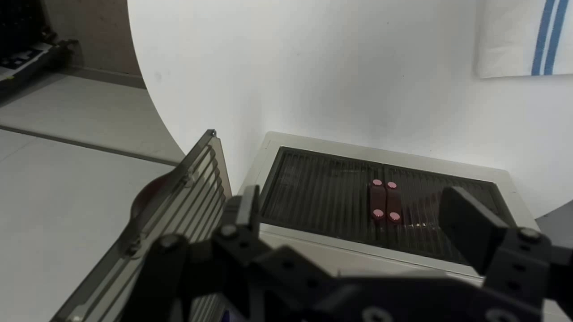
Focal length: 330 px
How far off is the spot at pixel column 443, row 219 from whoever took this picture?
about 6.2 in
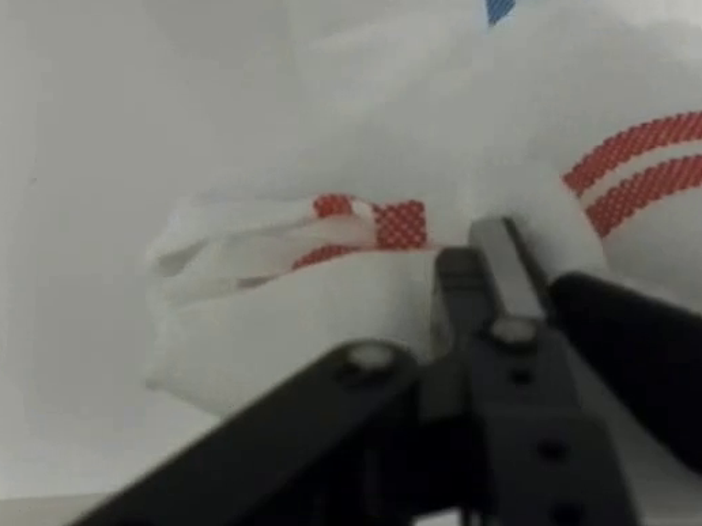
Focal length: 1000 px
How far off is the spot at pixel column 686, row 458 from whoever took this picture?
about 4.4 in
